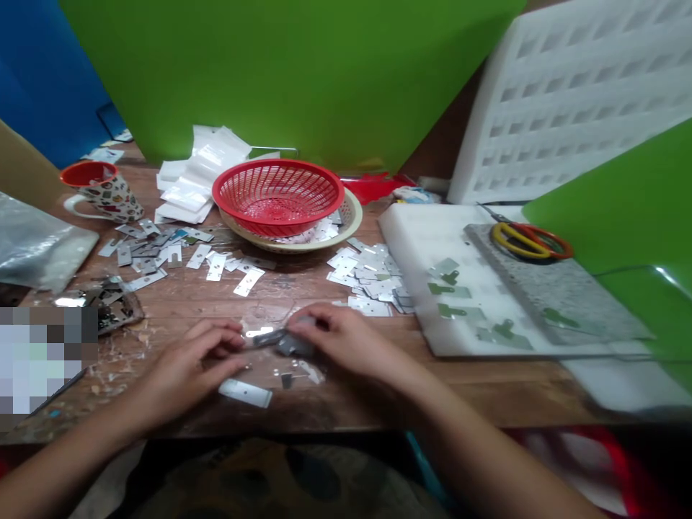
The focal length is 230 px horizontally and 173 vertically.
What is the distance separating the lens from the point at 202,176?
38.1 cm

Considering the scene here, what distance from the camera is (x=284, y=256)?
0.399 m

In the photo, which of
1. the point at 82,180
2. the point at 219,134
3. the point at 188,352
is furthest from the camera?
the point at 219,134

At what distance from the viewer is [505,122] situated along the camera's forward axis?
0.466 m

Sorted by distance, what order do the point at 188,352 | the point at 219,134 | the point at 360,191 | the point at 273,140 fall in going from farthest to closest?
the point at 360,191, the point at 273,140, the point at 219,134, the point at 188,352

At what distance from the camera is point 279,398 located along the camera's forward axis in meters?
0.274

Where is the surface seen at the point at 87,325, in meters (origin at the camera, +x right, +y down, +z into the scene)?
(-0.324, 0.116, 0.207)

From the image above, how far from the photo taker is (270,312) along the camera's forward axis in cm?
33.2

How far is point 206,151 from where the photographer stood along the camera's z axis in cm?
38.1

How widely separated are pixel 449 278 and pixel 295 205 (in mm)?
284

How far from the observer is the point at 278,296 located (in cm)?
35.0

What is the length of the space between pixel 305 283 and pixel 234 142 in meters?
0.400

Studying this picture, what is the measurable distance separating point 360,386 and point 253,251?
30.5cm

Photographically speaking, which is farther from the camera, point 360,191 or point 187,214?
point 360,191

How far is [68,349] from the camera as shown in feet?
0.667

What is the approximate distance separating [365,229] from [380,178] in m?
0.213

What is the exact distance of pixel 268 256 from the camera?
0.389 meters

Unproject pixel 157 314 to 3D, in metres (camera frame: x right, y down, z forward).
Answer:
(-0.270, 0.109, 0.269)

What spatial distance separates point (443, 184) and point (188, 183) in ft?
1.948

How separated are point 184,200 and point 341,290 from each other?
370 millimetres

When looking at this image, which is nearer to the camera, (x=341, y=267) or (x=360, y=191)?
(x=341, y=267)

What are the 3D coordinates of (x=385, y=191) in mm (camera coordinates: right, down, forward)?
(87, -220, 606)

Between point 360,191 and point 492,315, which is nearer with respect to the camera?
point 492,315
